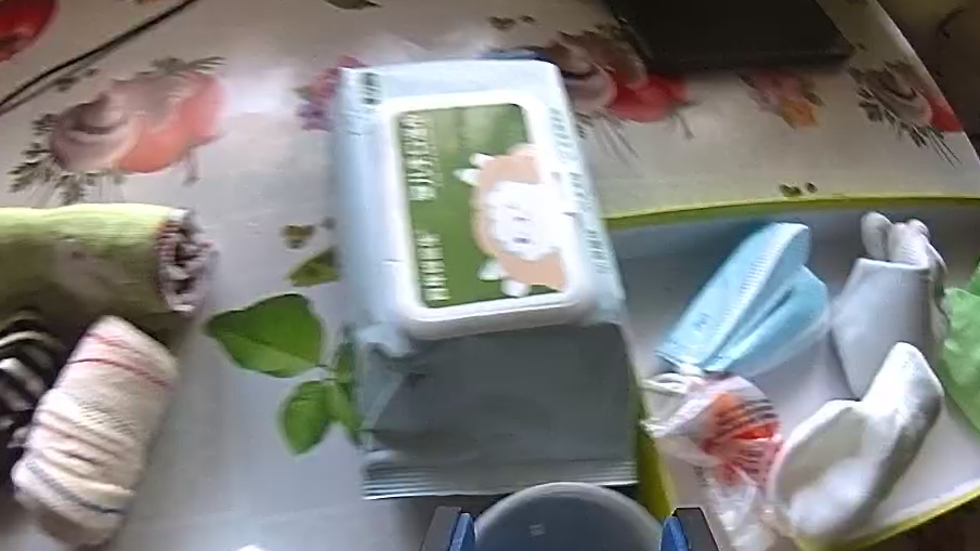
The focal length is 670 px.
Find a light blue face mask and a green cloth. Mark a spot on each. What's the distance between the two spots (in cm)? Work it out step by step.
Light blue face mask: pixel (761, 309), depth ≈ 26.8 cm
Green cloth: pixel (76, 264), depth ≈ 19.3 cm
Difference across the image ≈ 26.0 cm
Depth difference = 26.8 − 19.3 = 7.5 cm
Total distance = √(difference across the image² + depth difference²) = √(26.0² + 7.5²) = 27.1 cm
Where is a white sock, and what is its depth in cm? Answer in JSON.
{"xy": [834, 470], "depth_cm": 22.7}
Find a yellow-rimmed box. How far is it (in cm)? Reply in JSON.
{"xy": [665, 250], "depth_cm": 29.3}
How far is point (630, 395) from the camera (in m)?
0.230
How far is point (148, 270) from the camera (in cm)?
20.0
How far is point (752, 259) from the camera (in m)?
0.273
